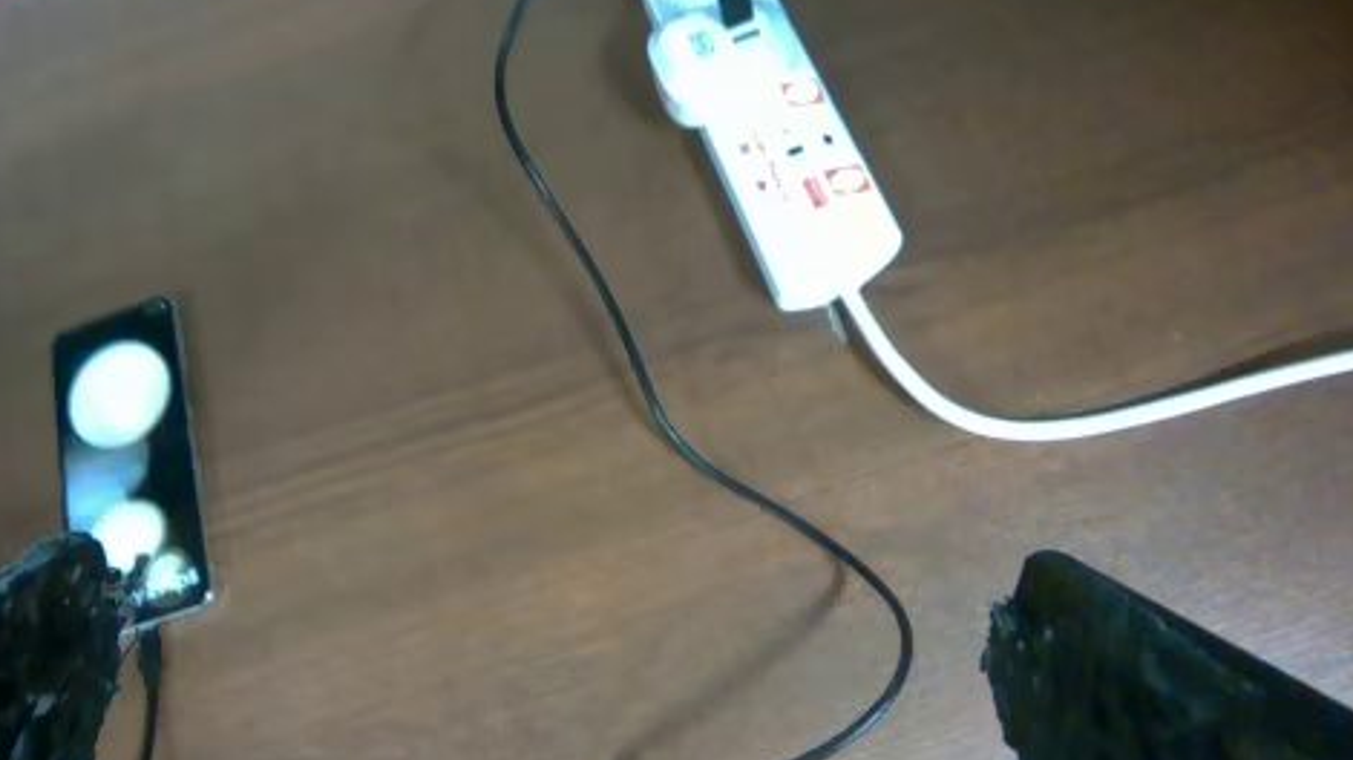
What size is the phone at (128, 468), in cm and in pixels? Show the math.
Physical size ≈ 16.4 cm
Endpoints: (108, 318), (149, 623)
Size in pixels = √((149 − 108)² + (623 − 318)²) = 308 px
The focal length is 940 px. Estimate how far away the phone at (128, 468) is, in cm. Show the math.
Depth = focal length × physical size / size in pixels = 940 × 16.4 / 308 = 50.1 cm
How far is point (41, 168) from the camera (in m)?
0.57
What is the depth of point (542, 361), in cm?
46.8
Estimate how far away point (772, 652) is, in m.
0.40
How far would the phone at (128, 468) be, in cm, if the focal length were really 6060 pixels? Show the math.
Depth = focal length × physical size / size in pixels = 6060 × 16.4 / 308 = 322.7 cm
